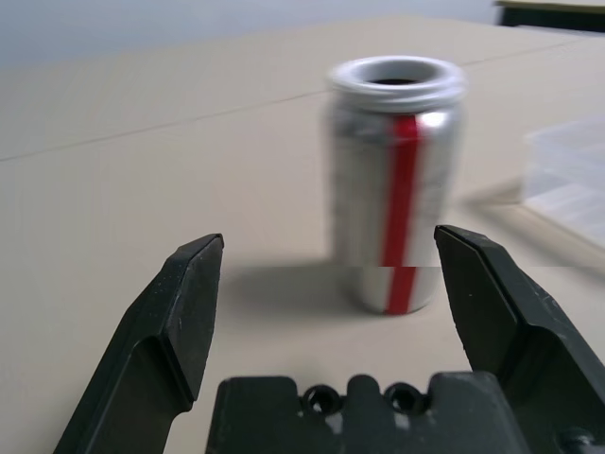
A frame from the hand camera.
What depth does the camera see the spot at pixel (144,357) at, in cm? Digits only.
7.7
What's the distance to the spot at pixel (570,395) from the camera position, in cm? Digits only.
6.8
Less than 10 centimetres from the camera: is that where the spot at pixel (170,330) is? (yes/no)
Yes
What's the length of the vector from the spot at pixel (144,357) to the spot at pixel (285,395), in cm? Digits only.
3.3
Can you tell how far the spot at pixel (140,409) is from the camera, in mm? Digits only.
73
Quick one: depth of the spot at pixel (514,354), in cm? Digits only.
8.0
